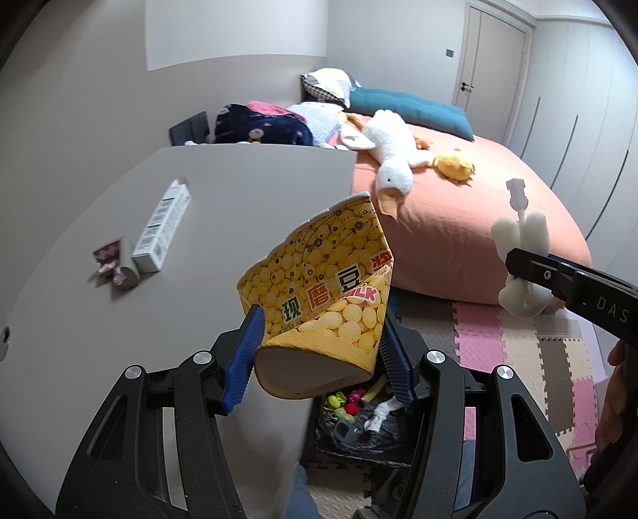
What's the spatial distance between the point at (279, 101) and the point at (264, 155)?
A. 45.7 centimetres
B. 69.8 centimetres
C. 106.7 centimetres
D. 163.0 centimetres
C
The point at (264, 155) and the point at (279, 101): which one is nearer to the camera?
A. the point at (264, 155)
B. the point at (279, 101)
A
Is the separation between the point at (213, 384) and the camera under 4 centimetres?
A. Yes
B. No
B
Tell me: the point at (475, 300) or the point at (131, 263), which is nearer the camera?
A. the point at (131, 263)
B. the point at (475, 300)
A
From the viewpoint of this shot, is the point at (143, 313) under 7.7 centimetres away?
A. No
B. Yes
A
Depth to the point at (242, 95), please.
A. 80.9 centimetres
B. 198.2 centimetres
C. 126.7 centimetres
A
